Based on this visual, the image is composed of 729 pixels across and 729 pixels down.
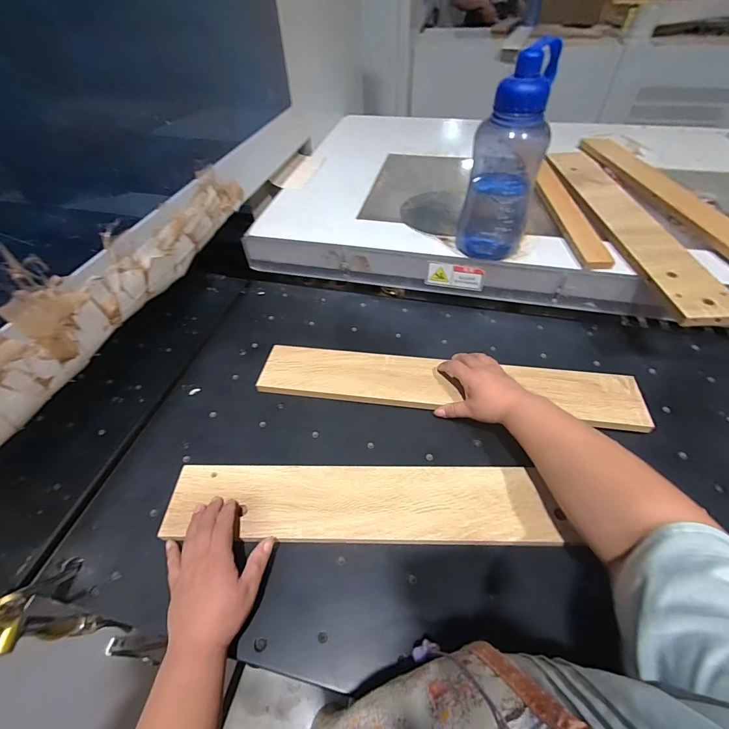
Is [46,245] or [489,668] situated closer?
[489,668]

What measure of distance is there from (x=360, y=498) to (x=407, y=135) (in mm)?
1035

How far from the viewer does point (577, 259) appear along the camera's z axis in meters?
0.602

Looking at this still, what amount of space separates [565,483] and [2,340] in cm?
55.7

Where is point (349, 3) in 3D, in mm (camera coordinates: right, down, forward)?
(-44, -1028, 1039)

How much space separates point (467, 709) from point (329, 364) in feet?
1.428

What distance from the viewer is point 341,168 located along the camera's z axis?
85.6cm

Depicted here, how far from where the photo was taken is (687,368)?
0.591 metres

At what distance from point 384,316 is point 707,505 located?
0.523 m

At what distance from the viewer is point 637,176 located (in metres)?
0.747

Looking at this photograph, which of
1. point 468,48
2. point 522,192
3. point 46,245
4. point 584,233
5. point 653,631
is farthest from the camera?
point 468,48

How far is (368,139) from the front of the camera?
104.2 centimetres

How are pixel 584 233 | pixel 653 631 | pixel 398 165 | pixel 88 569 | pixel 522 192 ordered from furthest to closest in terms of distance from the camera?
1. pixel 398 165
2. pixel 584 233
3. pixel 522 192
4. pixel 88 569
5. pixel 653 631

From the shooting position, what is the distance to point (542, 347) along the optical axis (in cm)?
62.4

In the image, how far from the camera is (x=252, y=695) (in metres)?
1.014

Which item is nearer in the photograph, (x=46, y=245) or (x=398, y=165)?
(x=46, y=245)

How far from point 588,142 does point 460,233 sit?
53.3 centimetres

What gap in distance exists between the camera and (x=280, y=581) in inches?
15.79

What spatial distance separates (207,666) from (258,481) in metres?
0.185

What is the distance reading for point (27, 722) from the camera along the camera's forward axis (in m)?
0.462

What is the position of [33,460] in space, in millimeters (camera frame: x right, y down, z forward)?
(-467, 136, 515)

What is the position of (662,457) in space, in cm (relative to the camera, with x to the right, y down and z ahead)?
(40.2, 12.5, 49.2)

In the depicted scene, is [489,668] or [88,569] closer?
[489,668]
